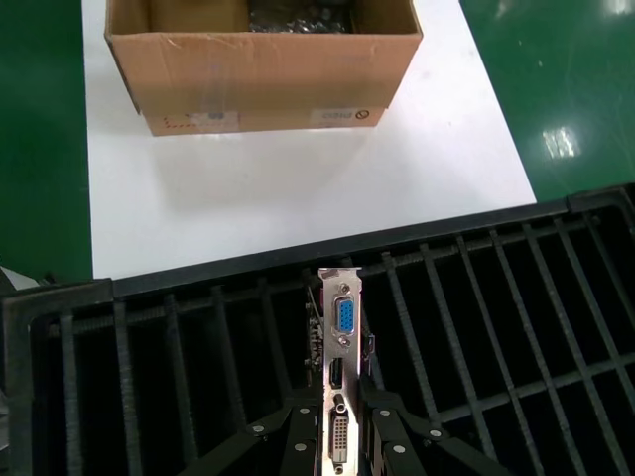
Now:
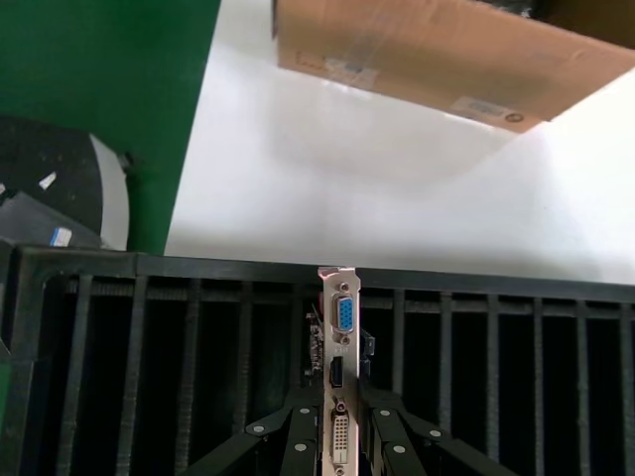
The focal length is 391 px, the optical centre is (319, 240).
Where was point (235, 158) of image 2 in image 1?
[138, 222]
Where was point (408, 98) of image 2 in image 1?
[272, 127]
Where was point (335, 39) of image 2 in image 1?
[189, 96]
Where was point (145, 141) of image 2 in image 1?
[63, 258]
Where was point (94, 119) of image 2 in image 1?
[4, 255]
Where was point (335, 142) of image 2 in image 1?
[223, 181]
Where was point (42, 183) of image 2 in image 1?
out of view
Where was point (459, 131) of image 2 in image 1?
[325, 139]
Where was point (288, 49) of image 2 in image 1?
[154, 118]
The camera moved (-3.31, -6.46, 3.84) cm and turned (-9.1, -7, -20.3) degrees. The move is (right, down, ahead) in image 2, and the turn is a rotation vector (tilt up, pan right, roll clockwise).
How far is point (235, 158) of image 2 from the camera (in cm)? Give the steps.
Same point in image 1: (138, 222)
Lens distortion: small
Corrected for the turn = (138, 222) rotated by (9.1, 7, 20.3) degrees = (215, 109)
Disparity in y = 109 - 158 = -49 px
Pixels from centre = 109 - 240 = -131 px
Depth = (focal length * move down - pixels from centre * move ahead) / disparity = (391 * (-6.46) - (-131) * 3.84) / (-49) = (-2525.86 - (-503.04)) / (-49) = -2022.82 / (-49) = 41.3 cm
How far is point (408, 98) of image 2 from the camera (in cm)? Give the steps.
Same point in image 1: (272, 127)
Lens distortion: small
Corrected for the turn = (272, 127) rotated by (9.1, 7, 20.3) degrees = (374, 56)
Disparity in y = 56 - 98 = -42 px
Pixels from centre = 56 - 240 = -184 px
Depth = (focal length * move down - pixels from centre * move ahead) / disparity = (391 * (-6.46) - (-184) * 3.84) / (-42) = (-2525.86 - (-706.56)) / (-42) = -1819.3 / (-42) = 43.3 cm
